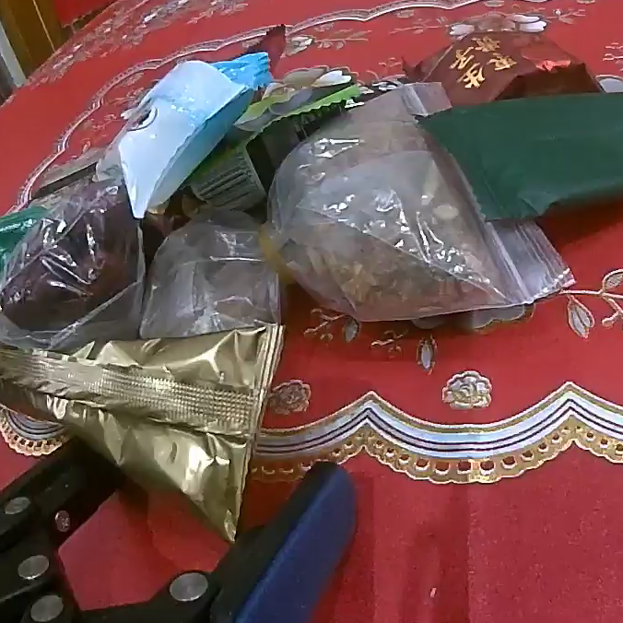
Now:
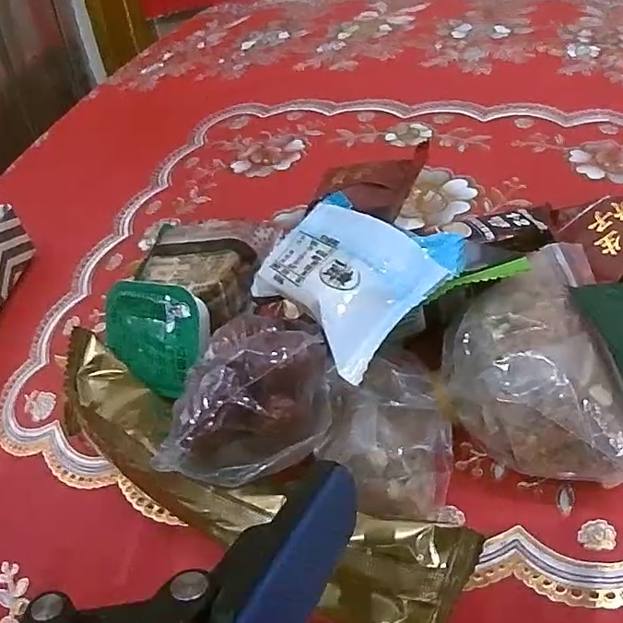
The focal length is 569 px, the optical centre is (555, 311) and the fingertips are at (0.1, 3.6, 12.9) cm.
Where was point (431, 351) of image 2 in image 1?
[264, 206]
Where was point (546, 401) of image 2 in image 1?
[368, 217]
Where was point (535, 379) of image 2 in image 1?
[356, 196]
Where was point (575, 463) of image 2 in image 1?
[417, 292]
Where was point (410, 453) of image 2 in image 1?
[226, 303]
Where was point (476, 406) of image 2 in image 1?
[301, 248]
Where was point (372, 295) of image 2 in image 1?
[166, 126]
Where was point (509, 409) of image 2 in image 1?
[329, 237]
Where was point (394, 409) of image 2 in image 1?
[213, 264]
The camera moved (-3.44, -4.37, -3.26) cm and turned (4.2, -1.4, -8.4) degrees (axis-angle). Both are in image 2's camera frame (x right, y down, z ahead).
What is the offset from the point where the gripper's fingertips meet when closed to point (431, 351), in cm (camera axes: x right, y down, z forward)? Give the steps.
In image 1: (264, 206)
Lens distortion: too large to triangulate
Depth by eye ≈ 18.1 cm
Right of the camera = (x − centre x) × depth ÷ focal length = (431 − 555) × 18.1 ÷ 569 = -3.9 cm
Down from the camera = (y − centre y) × depth ÷ focal length = (351 − 311) × 18.1 ÷ 569 = 1.3 cm
From the fingertips = (right, down, depth) − fingertips = (-3.9, 1.3, 18.1) − (0.1, 3.6, 12.9) = (-4.0, -2.3, 5.2) cm
Between the fingers? no
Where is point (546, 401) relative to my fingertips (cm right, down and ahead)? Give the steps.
In image 1: (368, 217)
Lens distortion: small
With the camera's turn undone = (368, 217) rotated by (-4.2, 1.4, 8.4) degrees = (398, 235)
Disparity in y = 235 − 401 = -166 px
Pixels from centre = 235 − 311 = -76 px
Depth = (focal length × move down − pixels from centre × move ahead) ÷ disparity = (569 × (-4.37) − (-76) × (-3.26)) ÷ (-166) = (-2486.53 − 247.76) ÷ (-166) = -2734.29 ÷ (-166) = 16.5 cm
Right of the camera = (x − centre x) × depth ÷ focal length = (546 − 555) × 16.5 ÷ 569 = -0.3 cm
Down from the camera = (y − centre y) × depth ÷ focal length = (401 − 311) × 16.5 ÷ 569 = 2.6 cm
From the fingertips = (right, down, depth) − fingertips = (-0.3, 2.6, 16.5) − (0.1, 3.6, 12.9) = (-0.4, -1.0, 3.6) cm
Between the fingers? no
